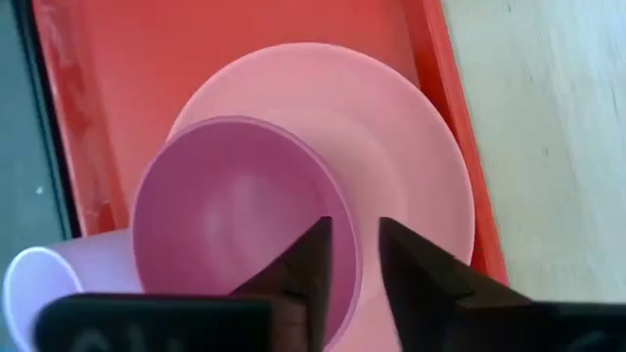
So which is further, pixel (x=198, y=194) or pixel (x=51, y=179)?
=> Pixel (x=51, y=179)
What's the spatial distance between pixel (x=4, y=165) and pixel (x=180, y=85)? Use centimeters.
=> 27.2 centimeters
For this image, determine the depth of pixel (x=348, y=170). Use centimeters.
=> 24.3 centimeters
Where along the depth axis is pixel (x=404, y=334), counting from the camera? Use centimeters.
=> 8.2 centimeters
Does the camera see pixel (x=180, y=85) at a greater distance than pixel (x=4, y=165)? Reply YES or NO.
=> NO
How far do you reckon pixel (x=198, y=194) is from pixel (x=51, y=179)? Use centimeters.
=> 25.4 centimeters
